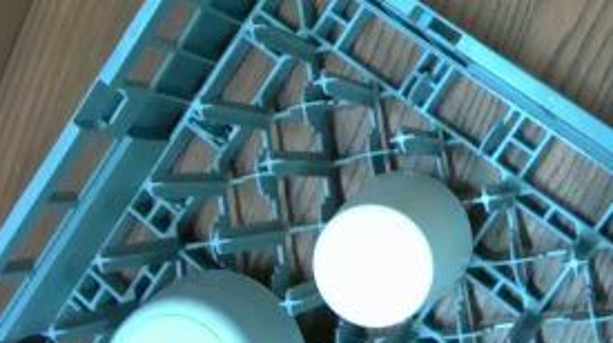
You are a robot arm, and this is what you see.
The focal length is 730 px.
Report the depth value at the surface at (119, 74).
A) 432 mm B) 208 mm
A)
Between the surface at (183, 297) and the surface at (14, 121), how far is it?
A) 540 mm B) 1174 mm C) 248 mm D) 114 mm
C)
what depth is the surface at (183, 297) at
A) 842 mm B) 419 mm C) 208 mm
B)
